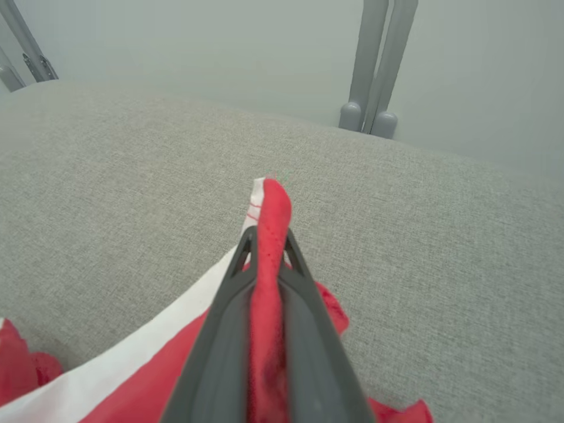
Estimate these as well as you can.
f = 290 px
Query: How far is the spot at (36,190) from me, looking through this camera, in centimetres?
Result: Approximately 24.3 centimetres
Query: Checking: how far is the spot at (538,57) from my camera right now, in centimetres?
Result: Approximately 41.7 centimetres
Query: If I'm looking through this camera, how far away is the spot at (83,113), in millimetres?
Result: Approximately 336 millimetres
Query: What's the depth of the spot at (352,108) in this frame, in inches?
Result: Approximately 23.0 inches
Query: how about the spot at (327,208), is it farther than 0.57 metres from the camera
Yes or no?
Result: No
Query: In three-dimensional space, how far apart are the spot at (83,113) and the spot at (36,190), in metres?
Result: Approximately 0.141 metres
